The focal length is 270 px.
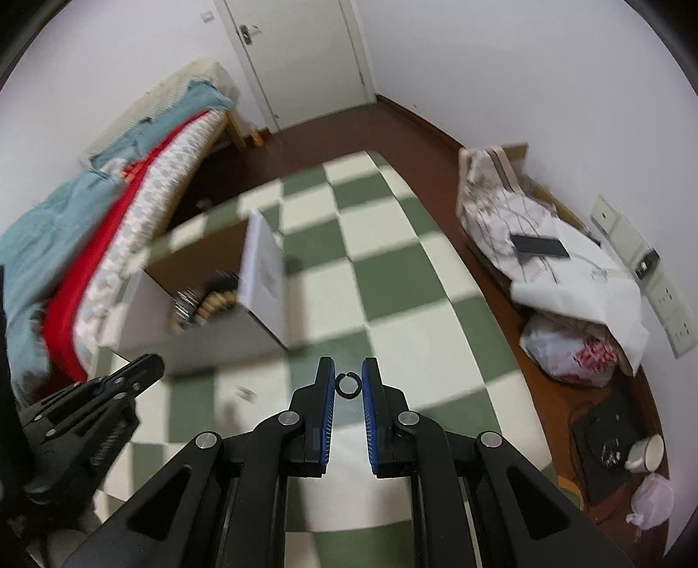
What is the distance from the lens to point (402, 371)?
0.195 meters

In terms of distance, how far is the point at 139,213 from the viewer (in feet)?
1.939

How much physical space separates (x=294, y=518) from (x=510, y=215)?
2.381 feet

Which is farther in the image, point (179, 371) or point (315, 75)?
point (315, 75)

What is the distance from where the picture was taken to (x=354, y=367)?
0.206 meters

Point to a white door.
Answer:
[297,64]

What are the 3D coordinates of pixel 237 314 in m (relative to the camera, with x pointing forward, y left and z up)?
(0.177, 0.078, -0.020)

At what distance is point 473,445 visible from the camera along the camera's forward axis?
0.197 feet

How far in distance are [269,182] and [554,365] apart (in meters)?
1.493

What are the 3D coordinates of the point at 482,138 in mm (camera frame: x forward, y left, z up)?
(887, -542, 598)

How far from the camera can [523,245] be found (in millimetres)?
509

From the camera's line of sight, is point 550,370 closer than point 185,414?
No

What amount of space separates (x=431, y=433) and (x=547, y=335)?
0.601 meters

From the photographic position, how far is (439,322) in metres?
0.212

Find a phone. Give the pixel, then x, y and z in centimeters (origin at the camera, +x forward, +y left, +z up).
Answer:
[540, 246], at (50.4, -43.8, 9.2)

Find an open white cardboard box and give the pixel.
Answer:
(261, 271)

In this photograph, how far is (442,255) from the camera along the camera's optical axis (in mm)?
253

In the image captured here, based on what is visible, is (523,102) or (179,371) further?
(523,102)

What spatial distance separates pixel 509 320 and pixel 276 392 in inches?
25.70

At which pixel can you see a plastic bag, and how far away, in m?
(573,354), 0.407 m

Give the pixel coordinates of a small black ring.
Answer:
(348, 385)

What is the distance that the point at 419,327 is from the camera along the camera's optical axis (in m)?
0.214

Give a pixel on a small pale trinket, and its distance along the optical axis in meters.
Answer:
(246, 393), 0.211 meters
